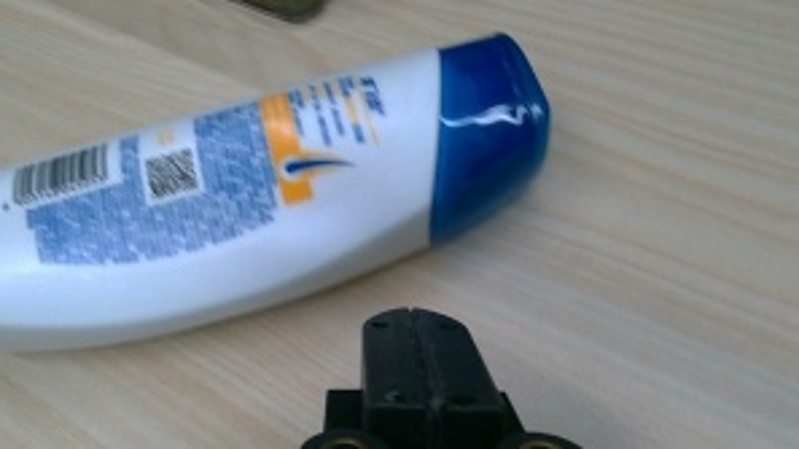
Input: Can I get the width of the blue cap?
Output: 1.1 inches
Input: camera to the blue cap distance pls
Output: 5.6 inches
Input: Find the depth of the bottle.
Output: 5.6 inches
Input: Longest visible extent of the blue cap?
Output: 1.8 inches
